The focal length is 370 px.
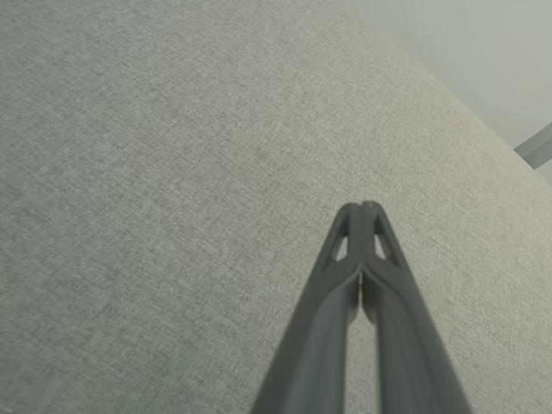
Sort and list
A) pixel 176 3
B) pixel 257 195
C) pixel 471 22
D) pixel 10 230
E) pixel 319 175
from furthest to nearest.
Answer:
pixel 471 22 > pixel 176 3 > pixel 319 175 > pixel 257 195 > pixel 10 230

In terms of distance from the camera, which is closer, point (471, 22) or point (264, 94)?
point (264, 94)

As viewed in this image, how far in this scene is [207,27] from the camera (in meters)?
0.255

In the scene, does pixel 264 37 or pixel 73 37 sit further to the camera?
pixel 264 37

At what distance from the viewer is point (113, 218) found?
6.68 inches

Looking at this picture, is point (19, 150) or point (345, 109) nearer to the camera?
point (19, 150)

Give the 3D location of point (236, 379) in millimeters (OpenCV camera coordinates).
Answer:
(-16, 73, 162)

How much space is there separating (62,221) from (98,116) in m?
0.055

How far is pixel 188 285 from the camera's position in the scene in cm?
17.0

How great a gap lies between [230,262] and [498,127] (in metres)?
0.736

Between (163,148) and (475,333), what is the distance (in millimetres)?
215

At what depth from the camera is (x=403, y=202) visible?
9.74 inches

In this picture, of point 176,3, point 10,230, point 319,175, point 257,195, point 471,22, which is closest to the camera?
point 10,230

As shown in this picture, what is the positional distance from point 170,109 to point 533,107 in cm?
73.0

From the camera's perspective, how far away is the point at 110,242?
6.52 inches

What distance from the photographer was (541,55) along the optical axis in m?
0.580

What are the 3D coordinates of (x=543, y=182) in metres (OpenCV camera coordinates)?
(0.342, -0.031, 0.413)

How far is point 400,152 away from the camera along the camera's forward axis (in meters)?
0.278

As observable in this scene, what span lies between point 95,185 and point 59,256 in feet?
0.107

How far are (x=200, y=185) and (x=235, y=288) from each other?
0.054 meters

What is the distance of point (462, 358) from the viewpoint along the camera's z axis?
20.5 centimetres

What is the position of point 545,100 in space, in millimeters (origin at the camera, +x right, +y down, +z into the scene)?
(526, -210, 623)

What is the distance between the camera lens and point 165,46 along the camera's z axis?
9.00 inches
